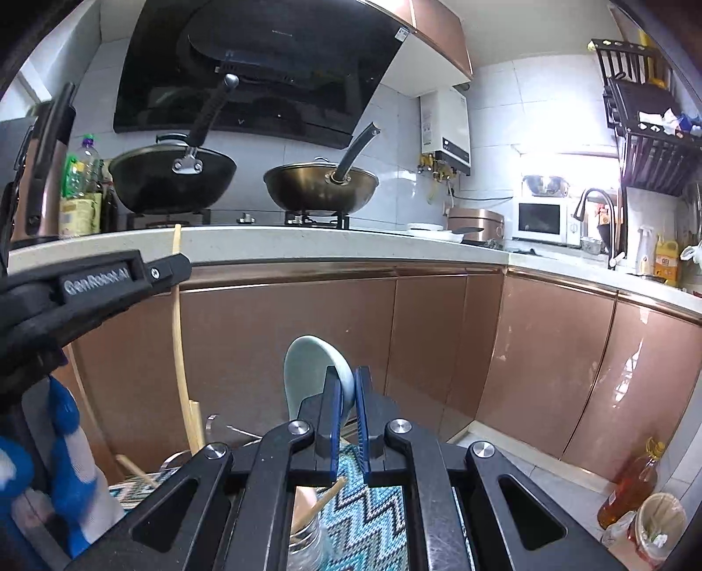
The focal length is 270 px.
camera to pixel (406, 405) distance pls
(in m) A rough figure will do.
0.65 m
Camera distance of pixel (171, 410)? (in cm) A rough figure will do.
31 cm
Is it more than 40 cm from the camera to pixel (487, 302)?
yep
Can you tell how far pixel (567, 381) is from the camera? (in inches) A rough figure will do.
27 in
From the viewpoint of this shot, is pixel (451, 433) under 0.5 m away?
nope
